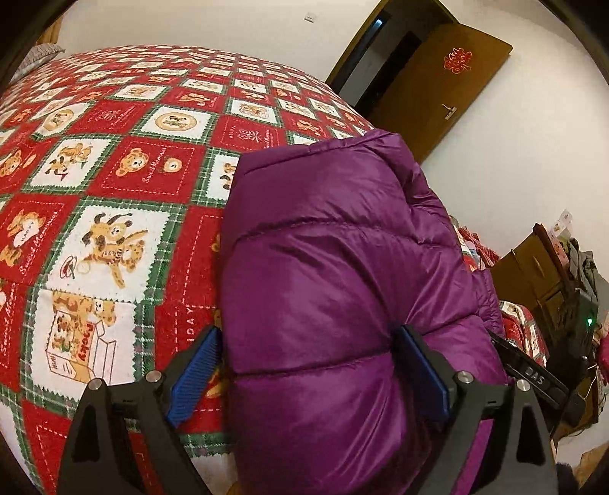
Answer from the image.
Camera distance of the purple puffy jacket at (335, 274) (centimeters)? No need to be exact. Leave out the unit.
11
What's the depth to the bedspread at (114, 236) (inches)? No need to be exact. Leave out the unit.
5
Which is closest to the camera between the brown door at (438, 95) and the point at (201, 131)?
point at (201, 131)
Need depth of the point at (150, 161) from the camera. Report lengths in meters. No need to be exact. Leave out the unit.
0.18
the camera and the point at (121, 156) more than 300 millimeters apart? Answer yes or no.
No.
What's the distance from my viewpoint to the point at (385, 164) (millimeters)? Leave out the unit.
139
